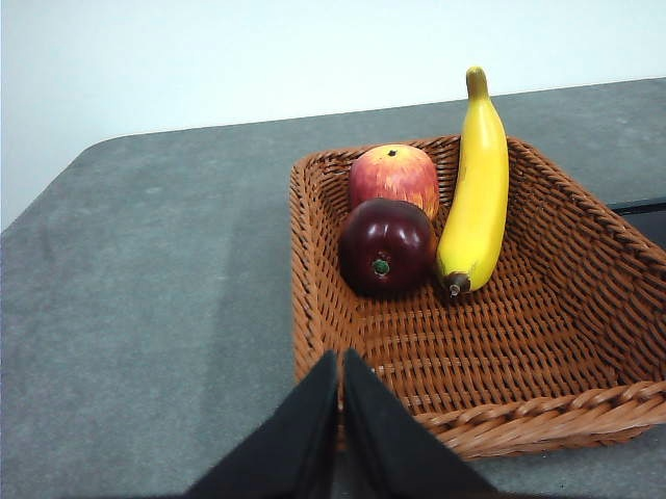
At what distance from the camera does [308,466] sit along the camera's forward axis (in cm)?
7.8

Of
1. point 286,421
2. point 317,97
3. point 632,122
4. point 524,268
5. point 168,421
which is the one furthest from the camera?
point 317,97

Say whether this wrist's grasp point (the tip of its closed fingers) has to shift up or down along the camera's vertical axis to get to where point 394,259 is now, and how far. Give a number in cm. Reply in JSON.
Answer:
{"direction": "up", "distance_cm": 2.4}

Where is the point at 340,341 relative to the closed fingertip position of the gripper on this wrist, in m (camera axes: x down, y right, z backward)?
(0.020, -0.001, -0.132)

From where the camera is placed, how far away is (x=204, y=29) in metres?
0.624

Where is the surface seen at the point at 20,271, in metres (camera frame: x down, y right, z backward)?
(0.018, -0.270, -0.400)

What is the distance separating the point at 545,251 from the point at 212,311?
23.7 centimetres

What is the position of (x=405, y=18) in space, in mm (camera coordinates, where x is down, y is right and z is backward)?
(-316, 88, -646)

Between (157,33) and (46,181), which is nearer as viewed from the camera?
(157,33)

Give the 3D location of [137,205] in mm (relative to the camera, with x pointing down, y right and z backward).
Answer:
(-46, -210, -491)

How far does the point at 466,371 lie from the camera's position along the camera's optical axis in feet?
0.863

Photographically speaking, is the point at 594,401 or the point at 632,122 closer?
the point at 594,401

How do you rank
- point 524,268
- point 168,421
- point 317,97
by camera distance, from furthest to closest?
point 317,97 > point 524,268 > point 168,421

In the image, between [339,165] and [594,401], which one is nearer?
[594,401]

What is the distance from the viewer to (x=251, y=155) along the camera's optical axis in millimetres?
592

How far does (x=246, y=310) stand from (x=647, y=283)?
244mm

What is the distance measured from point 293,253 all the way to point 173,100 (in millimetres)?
486

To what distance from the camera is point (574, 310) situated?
29.0 centimetres

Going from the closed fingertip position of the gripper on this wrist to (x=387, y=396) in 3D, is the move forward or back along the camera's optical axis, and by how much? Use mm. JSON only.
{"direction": "back", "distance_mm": 28}

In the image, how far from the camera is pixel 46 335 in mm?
327

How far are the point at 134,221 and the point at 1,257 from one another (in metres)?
0.115

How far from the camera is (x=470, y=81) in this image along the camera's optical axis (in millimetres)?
368

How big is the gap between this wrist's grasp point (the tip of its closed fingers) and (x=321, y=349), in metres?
0.088

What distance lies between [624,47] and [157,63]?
67.5 centimetres

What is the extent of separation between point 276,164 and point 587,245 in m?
0.364

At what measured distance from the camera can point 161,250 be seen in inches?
16.27

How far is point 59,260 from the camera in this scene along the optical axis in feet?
1.346
